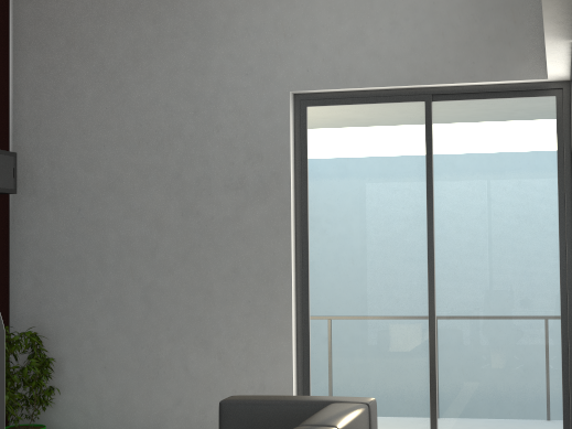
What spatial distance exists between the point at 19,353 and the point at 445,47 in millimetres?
3960

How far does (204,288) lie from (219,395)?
79cm

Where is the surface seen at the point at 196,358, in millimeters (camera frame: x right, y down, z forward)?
(-653, 1063, 7273)

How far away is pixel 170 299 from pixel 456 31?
113 inches

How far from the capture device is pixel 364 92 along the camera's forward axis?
23.3 feet

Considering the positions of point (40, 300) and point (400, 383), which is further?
point (40, 300)

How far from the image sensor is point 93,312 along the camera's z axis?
7514 millimetres

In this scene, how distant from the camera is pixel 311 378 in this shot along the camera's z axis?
713cm

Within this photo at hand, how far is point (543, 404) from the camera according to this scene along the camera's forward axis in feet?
22.0

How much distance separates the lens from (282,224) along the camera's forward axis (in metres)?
7.13

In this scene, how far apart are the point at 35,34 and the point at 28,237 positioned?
1567 millimetres

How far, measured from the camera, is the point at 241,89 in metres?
7.25

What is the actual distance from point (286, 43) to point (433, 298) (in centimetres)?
214

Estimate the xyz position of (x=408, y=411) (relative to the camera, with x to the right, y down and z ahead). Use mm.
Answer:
(873, 1408, 6930)

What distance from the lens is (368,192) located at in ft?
23.2

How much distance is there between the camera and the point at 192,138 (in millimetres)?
7344

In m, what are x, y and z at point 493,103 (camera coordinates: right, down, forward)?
(1.47, -0.79, 6.87)

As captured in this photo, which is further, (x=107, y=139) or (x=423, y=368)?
(x=107, y=139)

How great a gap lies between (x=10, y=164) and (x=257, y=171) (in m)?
1.76

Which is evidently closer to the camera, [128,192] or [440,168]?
[440,168]

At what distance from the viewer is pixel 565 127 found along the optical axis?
669 centimetres
